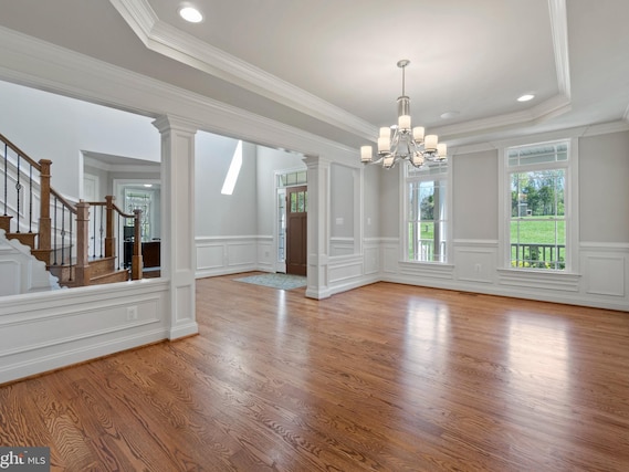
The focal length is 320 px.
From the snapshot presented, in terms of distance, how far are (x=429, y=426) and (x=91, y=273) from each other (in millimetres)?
4297

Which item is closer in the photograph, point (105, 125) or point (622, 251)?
point (622, 251)

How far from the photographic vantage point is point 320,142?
495 centimetres

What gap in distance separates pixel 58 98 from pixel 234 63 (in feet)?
14.8

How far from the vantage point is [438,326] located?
11.9ft

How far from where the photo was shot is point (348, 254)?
6.13m

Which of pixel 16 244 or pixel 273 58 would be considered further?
pixel 16 244

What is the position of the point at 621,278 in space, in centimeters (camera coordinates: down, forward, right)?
(58, 419, 425)

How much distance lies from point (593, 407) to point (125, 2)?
4016 mm

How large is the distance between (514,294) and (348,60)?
443 centimetres

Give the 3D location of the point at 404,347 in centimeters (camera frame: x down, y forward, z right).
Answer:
(108, 301, 87)

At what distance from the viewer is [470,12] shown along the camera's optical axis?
2.28 m

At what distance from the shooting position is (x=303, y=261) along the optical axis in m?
7.48

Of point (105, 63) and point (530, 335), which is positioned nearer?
point (105, 63)

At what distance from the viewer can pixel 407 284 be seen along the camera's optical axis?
6.13 meters

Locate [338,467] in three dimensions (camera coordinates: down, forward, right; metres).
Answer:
(1.12, 1.52, 0.12)

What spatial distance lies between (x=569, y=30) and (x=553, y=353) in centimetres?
268

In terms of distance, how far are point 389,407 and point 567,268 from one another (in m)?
4.27

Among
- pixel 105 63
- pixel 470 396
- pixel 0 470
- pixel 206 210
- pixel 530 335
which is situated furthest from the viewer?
pixel 206 210

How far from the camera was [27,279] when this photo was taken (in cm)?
420

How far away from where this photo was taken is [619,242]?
420cm

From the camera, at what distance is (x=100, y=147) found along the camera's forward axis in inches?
238

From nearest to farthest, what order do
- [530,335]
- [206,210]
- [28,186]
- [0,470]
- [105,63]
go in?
[0,470], [105,63], [530,335], [28,186], [206,210]
